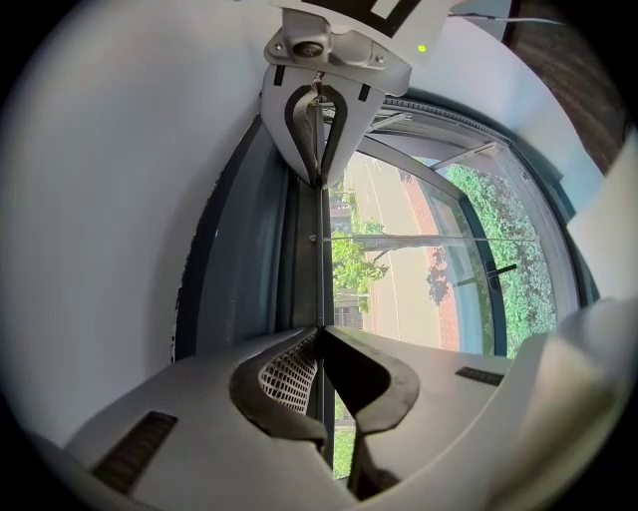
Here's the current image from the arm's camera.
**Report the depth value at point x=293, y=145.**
10.0 cm

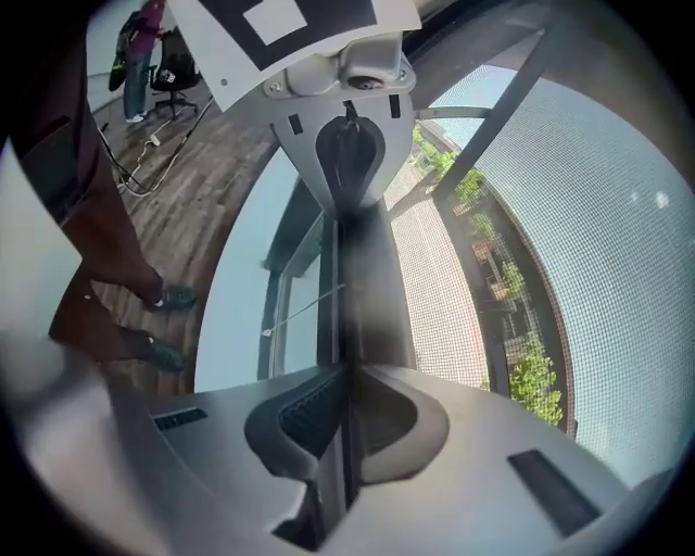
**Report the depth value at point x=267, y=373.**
73.9 cm

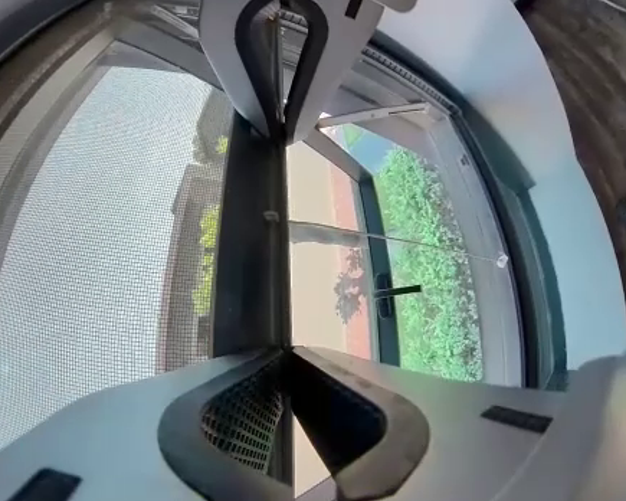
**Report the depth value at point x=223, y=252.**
10.3 cm

